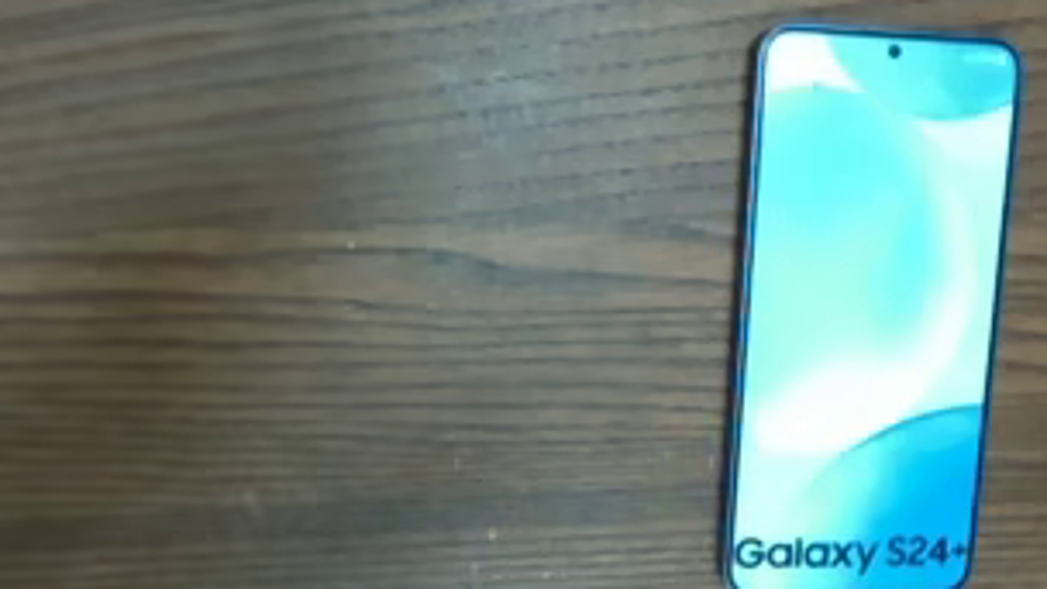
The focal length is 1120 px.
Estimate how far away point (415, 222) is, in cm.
29.4
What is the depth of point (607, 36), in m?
0.293
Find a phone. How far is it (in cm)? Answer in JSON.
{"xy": [886, 108], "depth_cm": 30.0}
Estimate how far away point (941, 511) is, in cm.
32.2
